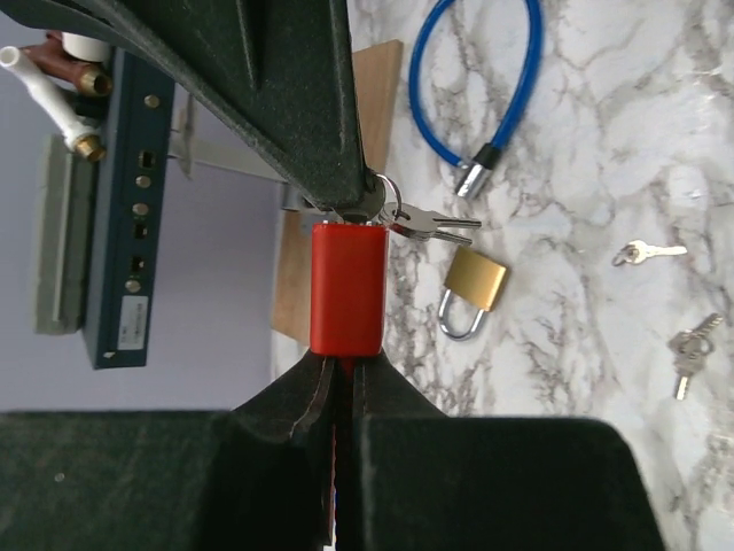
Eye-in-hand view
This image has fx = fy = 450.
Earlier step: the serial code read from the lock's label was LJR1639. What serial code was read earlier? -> LJR1639
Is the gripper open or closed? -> Closed on an object
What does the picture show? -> A gripper holds a red lock with keys in it above a marble-patterned surface, where a padlock, a blue cable loop and other keys lie.
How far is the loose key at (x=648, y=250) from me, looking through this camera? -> Approx. 0.368 m.
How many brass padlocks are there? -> One
